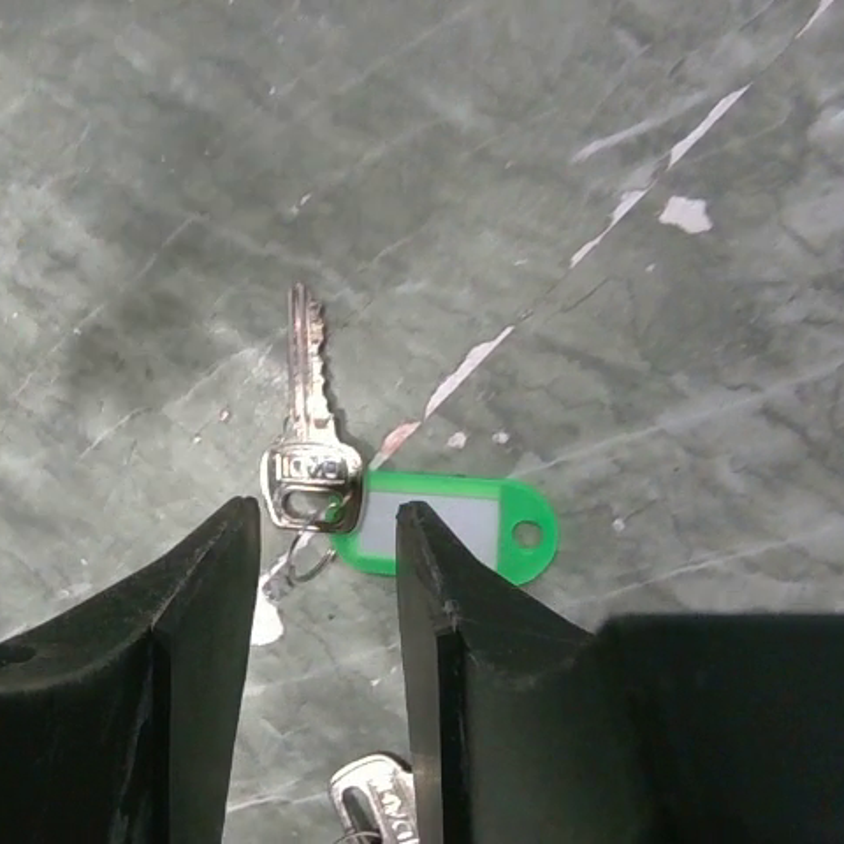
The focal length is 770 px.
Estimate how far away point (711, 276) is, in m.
0.14
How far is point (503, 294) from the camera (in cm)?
15.1
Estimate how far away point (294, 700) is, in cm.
17.8
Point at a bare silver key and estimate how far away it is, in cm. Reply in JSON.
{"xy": [313, 465], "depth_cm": 16.7}
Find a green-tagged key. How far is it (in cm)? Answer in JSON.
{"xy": [494, 510], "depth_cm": 15.7}
